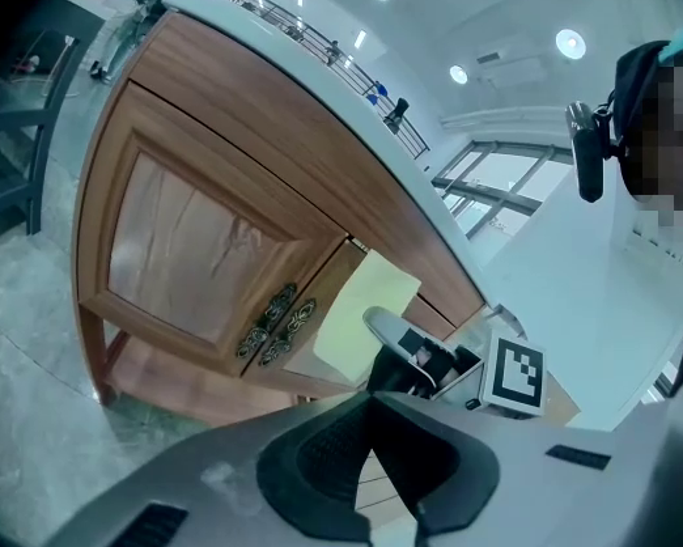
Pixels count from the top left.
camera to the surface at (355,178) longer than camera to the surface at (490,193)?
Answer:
No.
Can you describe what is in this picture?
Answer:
A tilted wide-angle view shows a gripper and a yellow cloth in front of a brown wooden cabinet, with a dark chair on the left and a person partly visible on the right.
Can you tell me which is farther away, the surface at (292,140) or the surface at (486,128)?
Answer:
The farther one is the surface at (486,128).
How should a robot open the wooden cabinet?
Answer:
Grip one of the ornate metal handles firmly and pull its door outward slowly, keeping the yellow cloth clear.
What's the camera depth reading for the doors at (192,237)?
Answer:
Looks like 0.183 m.
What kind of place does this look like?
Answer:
It looks like a bright indoor room with white walls, ceiling lights and a shiny grey floor.
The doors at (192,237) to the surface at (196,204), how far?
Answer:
approx 0.034 m
